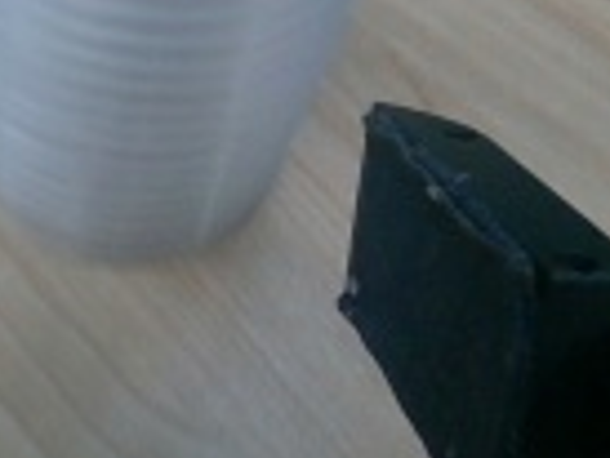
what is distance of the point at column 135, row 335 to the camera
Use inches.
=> 7 in
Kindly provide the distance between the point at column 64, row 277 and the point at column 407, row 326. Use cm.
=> 10 cm
